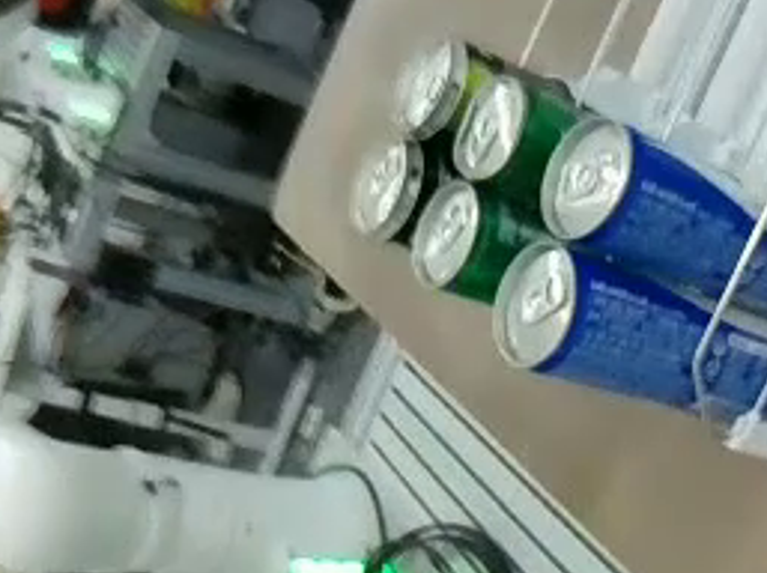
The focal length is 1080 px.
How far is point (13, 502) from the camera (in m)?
0.777
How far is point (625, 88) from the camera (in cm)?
58.4
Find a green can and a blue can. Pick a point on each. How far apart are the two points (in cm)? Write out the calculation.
Green can: at (514, 126), depth ≈ 47.1 cm
Blue can: at (619, 195), depth ≈ 40.1 cm
Gap in the image plane ≈ 5.6 cm
Depth gap = 47.1 - 40.1 = 7.0 cm
Straight-line distance = √(gap in the image plane² + depth gap²) = √(5.6² + 7.0²) = 9.0 cm
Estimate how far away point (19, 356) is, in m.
2.670
